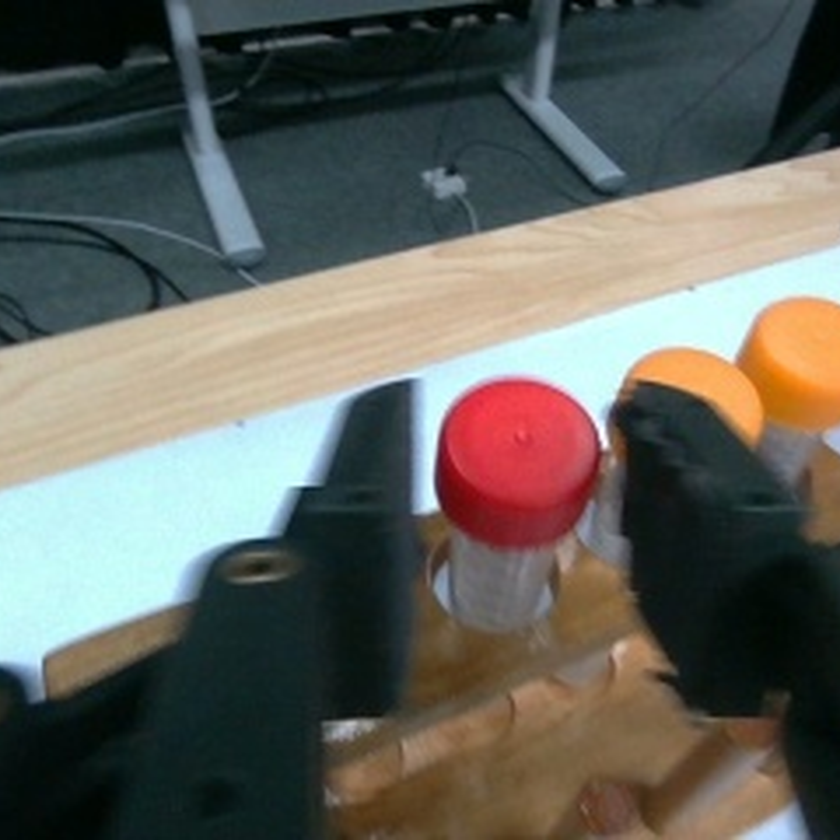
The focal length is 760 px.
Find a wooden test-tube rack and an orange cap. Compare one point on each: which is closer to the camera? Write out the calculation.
Wooden test-tube rack: at (526, 750), depth ≈ 18.2 cm
Orange cap: at (810, 358), depth ≈ 11.8 cm
Comparison: 11.8 < 18.2
Answer: orange cap
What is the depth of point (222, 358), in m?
0.318
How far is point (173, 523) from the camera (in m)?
0.241
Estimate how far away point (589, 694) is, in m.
0.192
